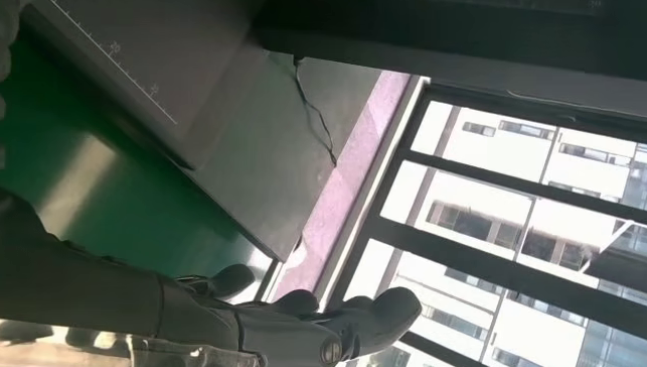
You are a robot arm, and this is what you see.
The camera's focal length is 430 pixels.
**Question:** What distance is the surface at (463, 46) from the camera at?
**Answer:** 33.8cm

**Question:** Tell me if the surface at (615, 102) is beyond 10cm from the camera.
**Answer:** yes

**Question:** Is the surface at (154, 132) or is the surface at (561, 68) the farther one from the camera?
**Answer:** the surface at (154, 132)

**Question:** Find the distance between the surface at (231, 193) and the camera.
**Answer:** 53.2cm

**Question:** Along the viewing direction, how far away is the surface at (113, 10)?
**Answer:** 29.3cm

